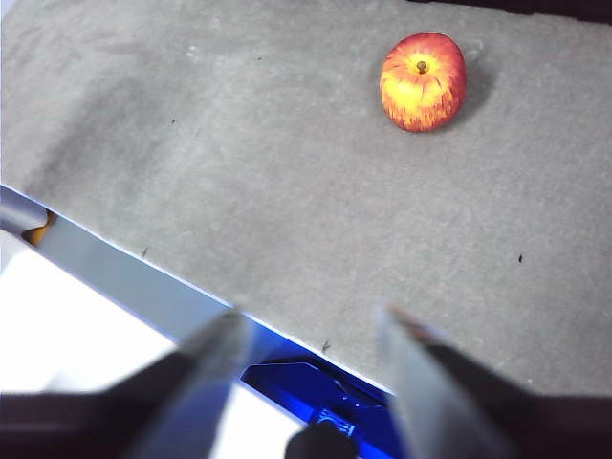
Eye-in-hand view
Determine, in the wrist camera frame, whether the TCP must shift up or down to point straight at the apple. up
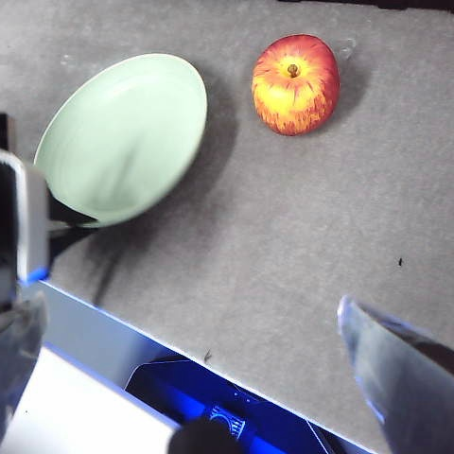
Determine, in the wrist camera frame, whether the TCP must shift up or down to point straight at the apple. up
